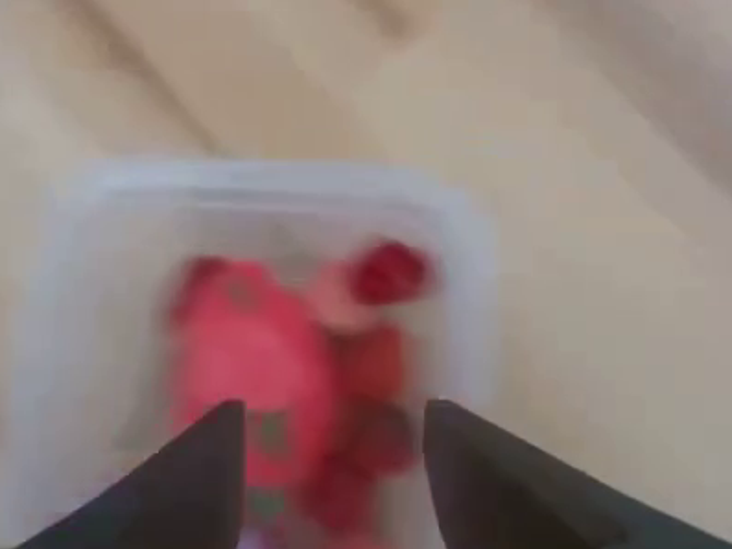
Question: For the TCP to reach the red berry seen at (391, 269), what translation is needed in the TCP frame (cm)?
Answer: 1.7 cm right / 1.2 cm up / 5.5 cm forward

